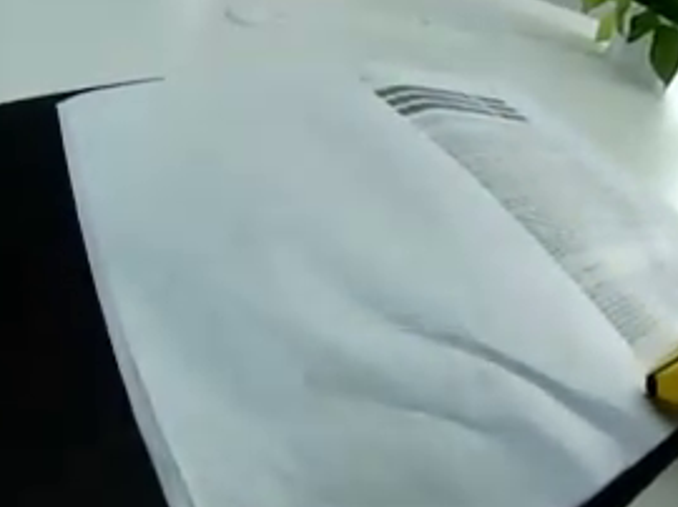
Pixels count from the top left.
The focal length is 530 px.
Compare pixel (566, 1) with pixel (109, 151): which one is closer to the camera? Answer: pixel (109, 151)
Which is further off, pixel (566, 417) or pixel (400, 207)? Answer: pixel (400, 207)
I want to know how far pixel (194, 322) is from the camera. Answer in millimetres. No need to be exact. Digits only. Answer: 165
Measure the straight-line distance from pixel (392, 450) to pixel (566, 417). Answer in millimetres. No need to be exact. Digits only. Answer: 66
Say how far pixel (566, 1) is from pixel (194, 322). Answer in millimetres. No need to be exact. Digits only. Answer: 2922
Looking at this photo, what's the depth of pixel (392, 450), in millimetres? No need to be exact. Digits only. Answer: 144
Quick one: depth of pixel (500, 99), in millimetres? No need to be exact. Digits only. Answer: 397
